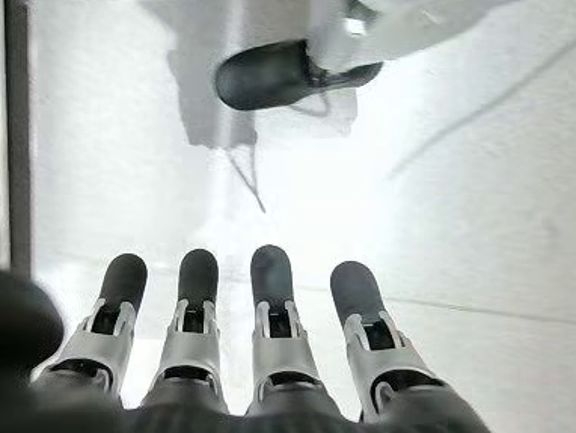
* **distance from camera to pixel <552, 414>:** 533 millimetres
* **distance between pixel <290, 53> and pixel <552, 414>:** 473 millimetres
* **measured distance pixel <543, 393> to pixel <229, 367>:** 340 millimetres
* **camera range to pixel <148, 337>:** 524 millimetres
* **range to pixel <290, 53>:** 470 millimetres
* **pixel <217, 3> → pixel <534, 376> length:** 521 millimetres
